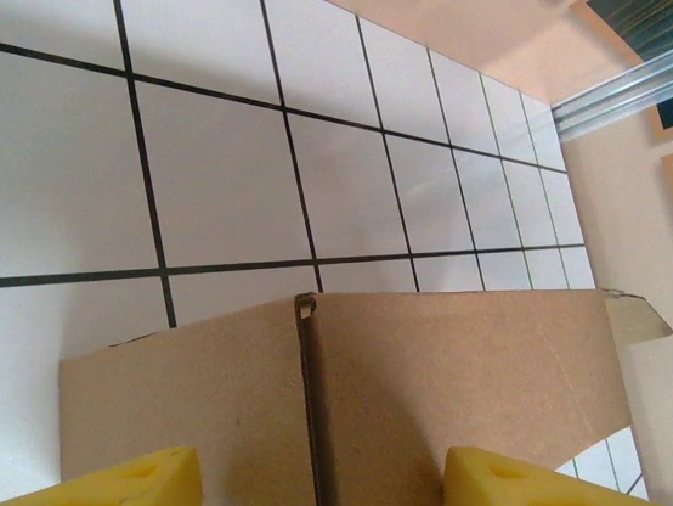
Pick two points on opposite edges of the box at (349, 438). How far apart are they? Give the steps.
Physical span ≈ 19.3 cm
Endpoints: (60, 443), (608, 435)
Span in the image = √((608 - 60)² + (443 - 435)²) = 548 px
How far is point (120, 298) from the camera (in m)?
0.213
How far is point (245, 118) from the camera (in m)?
0.282
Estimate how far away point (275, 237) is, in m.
0.279
